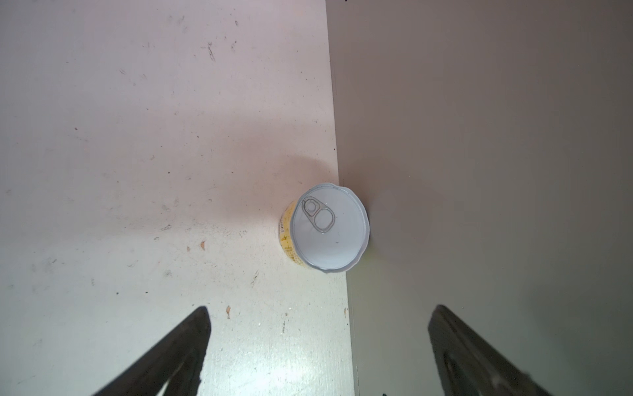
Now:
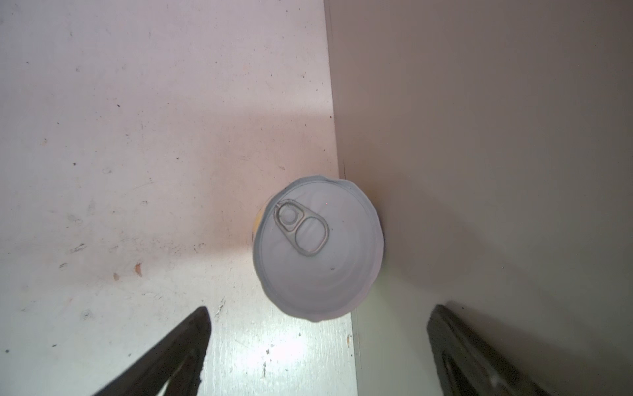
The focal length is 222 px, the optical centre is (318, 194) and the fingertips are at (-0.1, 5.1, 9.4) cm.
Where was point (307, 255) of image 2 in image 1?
[321, 231]
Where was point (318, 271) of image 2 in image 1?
[328, 242]
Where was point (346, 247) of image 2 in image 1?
[345, 230]
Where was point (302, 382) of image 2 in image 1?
[310, 340]
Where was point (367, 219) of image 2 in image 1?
[359, 213]
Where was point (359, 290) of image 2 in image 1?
[353, 257]
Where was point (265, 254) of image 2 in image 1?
[296, 229]
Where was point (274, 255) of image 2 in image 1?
[301, 230]
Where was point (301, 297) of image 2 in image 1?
[317, 258]
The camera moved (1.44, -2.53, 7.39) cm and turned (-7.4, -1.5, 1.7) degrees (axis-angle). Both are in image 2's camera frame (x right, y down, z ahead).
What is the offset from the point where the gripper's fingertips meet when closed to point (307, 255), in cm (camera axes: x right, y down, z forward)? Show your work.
In image 1: (321, 231)
Lens distortion: small
With the camera's turn undone = (321, 231) rotated by (7.4, 1.5, -1.7) degrees = (327, 202)
Parallax in y = 202 - 255 = -53 px
Pixels from centre = 202 - 194 = 8 px
Depth = (focal length · move down - pixels from centre · move ahead) / parallax = (222 · (-2.53) - 8 · 7.39) / (-53) = (-561.66 - 59.12) / (-53) = -620.78 / (-53) = 11.7 cm
Right of the camera ≈ -0.6 cm
Down from the camera ≈ 3.0 cm
Offset = (right, down, depth) - fingertips = (-0.6, 3.0, 11.7) - (-0.1, 5.1, 9.4) = (-0.5, -2.1, 2.3) cm
Between the fingers? no
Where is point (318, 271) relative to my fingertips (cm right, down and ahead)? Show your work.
In image 1: (328, 242)
Lens distortion: small
With the camera's turn undone = (328, 242) rotated by (7.4, 1.5, -1.7) degrees = (335, 212)
Parallax in y = 212 - 271 = -59 px
Pixels from centre = 212 - 194 = 18 px
Depth = (focal length · move down - pixels from centre · move ahead) / parallax = (222 · (-2.53) - 18 · 7.39) / (-59) = (-561.66 - 133.02) / (-59) = -694.68 / (-59) = 11.8 cm
Right of the camera ≈ 0.0 cm
Down from the camera ≈ 3.8 cm
Offset = (right, down, depth) - fingertips = (0.0, 3.8, 11.8) - (-0.1, 5.1, 9.4) = (0.1, -1.3, 2.4) cm
Between the fingers? no
